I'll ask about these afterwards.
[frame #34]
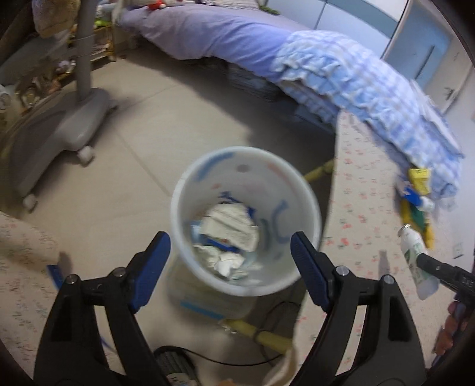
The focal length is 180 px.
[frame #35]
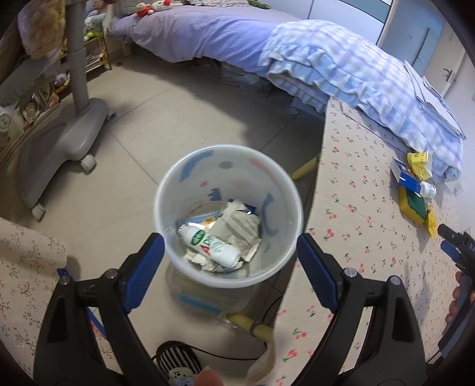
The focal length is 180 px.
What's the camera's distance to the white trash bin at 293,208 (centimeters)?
The white trash bin at 293,208 appears at a camera distance of 23.1 centimetres.
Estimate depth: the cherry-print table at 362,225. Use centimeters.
Measured from the camera, the cherry-print table at 362,225 is 21.3 centimetres away.
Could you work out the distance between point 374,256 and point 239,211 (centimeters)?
The Euclidean distance from point 374,256 to point 239,211 measures 23.6 centimetres.
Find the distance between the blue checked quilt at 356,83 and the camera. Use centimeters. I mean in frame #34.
The camera sees the blue checked quilt at 356,83 at a depth of 33.0 centimetres.
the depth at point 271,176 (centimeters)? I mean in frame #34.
Judging by eye, point 271,176 is 26.9 centimetres from the camera.
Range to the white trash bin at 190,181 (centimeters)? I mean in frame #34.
The distance between the lens and the white trash bin at 190,181 is 21.3 centimetres.
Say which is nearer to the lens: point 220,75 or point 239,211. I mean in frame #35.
Weighing point 220,75 against point 239,211 for camera distance, the nearer is point 239,211.
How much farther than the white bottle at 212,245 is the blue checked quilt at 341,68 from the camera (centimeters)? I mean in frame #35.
Seen from the camera, the blue checked quilt at 341,68 lies further off than the white bottle at 212,245 by about 4.4 centimetres.
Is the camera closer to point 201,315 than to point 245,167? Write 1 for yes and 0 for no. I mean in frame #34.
0
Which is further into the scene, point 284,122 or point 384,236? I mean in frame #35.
Between point 384,236 and point 284,122, the one that lies farther from the camera is point 284,122.
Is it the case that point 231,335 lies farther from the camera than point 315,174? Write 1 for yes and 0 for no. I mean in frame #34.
0
